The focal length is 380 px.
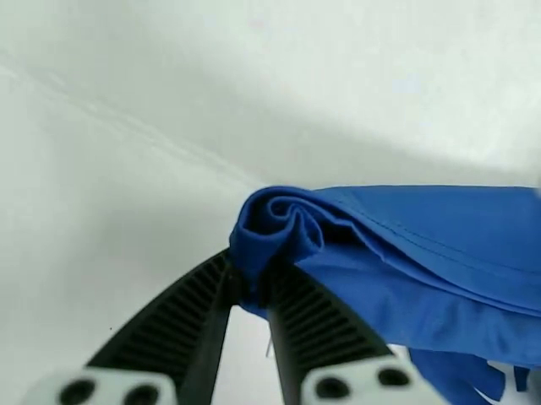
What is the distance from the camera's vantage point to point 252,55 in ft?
0.766

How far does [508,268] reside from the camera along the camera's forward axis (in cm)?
21.3

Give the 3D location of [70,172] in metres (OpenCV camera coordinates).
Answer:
(-0.128, -0.020, 0.245)

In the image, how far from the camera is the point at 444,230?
0.212 m

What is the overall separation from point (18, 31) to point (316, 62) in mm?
196

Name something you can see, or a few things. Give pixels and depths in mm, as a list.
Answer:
- shirt [406,254]: 192 mm

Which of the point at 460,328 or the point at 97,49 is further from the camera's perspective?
the point at 97,49

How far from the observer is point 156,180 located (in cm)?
23.9

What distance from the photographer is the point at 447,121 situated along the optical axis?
0.222 meters

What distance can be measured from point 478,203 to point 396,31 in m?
0.110

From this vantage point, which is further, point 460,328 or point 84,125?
point 84,125

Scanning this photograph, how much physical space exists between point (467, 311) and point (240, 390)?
13.9 cm

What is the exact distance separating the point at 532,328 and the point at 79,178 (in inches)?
10.94

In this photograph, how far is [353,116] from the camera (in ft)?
0.744

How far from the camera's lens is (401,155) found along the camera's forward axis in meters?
0.224

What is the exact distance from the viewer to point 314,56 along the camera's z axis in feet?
0.753

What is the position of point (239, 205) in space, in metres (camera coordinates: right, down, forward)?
(-0.019, 0.002, 0.234)
